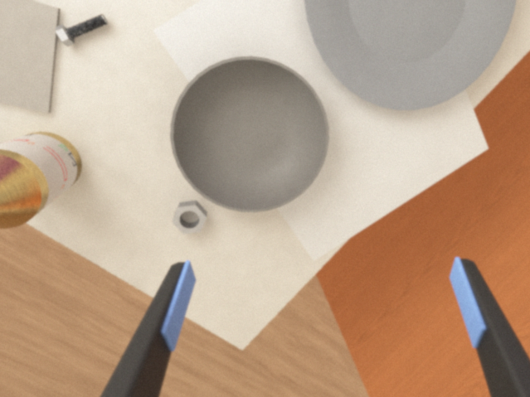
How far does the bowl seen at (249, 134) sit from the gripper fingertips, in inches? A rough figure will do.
About 13 inches from the bowl seen at (249, 134).
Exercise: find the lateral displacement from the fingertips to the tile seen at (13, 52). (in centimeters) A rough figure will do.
28 centimeters to the left or so.
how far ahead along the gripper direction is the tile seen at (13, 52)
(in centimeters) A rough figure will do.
28 centimeters from the fingertips.
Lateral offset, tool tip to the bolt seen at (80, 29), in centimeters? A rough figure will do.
22 centimeters to the left, approximately.
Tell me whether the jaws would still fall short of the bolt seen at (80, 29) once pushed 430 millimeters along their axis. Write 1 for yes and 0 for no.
0
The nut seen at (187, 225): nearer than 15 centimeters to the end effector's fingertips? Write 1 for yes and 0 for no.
0
